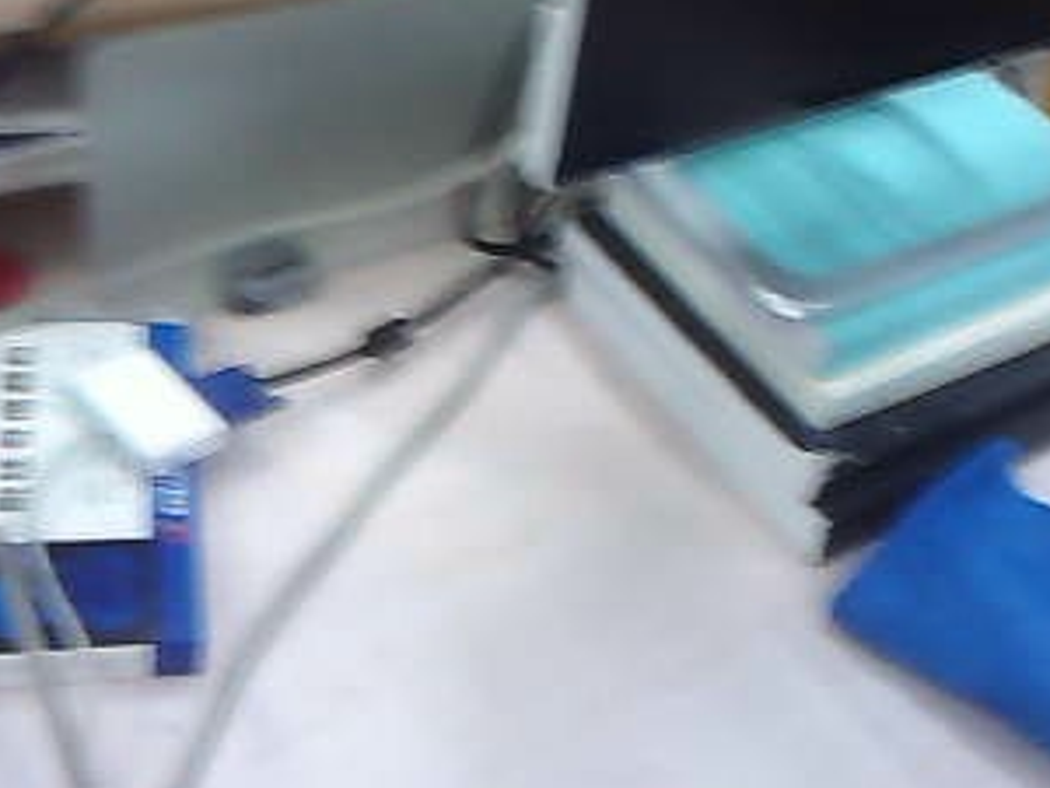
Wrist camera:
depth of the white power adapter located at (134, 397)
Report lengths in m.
0.696 meters
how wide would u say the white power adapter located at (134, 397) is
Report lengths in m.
0.041 meters
